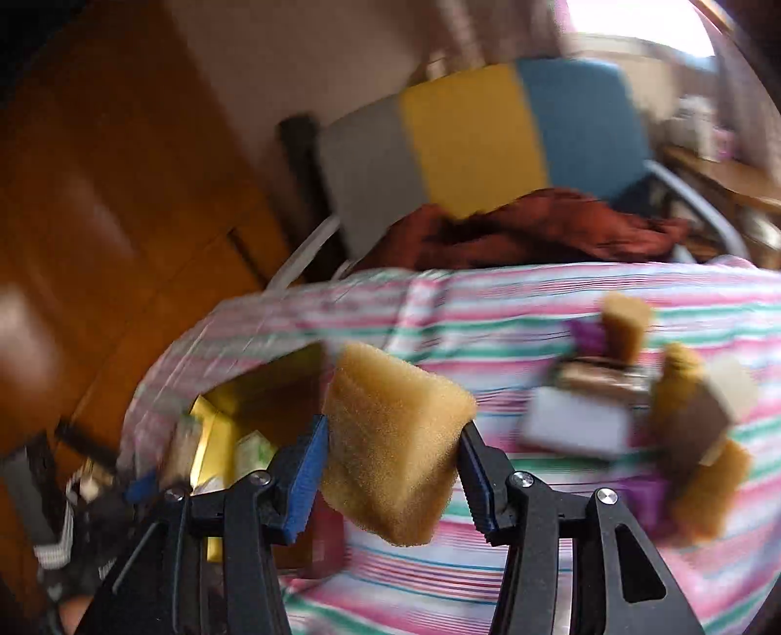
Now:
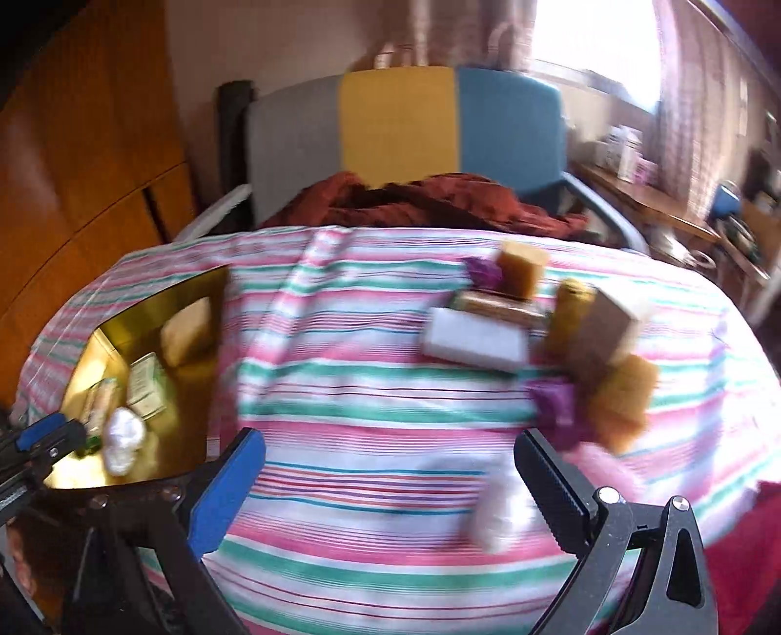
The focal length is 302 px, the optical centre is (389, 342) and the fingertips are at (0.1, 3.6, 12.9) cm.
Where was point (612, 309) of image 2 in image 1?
[712, 407]
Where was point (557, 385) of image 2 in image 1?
[649, 482]
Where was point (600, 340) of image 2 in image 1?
[698, 432]
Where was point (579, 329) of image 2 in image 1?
[679, 412]
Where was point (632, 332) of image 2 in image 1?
[729, 429]
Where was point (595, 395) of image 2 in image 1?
[681, 496]
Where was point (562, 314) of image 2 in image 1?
[664, 392]
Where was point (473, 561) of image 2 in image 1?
out of view
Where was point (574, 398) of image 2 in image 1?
[662, 495]
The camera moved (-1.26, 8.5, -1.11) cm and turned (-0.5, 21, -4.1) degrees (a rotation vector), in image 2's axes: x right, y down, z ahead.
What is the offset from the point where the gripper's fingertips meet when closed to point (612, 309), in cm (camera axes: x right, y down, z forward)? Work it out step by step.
Same point in image 1: (712, 407)
Lens distortion: too large to triangulate
Estimated depth ≈ 19.6 cm
Right of the camera ≈ 18.3 cm
Down from the camera ≈ -2.7 cm
Offset = (right, down, depth) - fingertips = (18.3, -2.7, 19.6) - (0.1, 3.6, 12.9) = (18.2, -6.3, 6.7) cm
Between the fingers? no
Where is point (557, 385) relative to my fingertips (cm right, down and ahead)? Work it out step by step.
Same point in image 1: (649, 482)
Lens distortion: too large to triangulate
Estimated depth ≈ 22.2 cm
Right of the camera ≈ 14.1 cm
Down from the camera ≈ 3.6 cm
Offset = (right, down, depth) - fingertips = (14.1, 3.6, 22.2) - (0.1, 3.6, 12.9) = (14.0, 0.0, 9.3) cm
Between the fingers? no
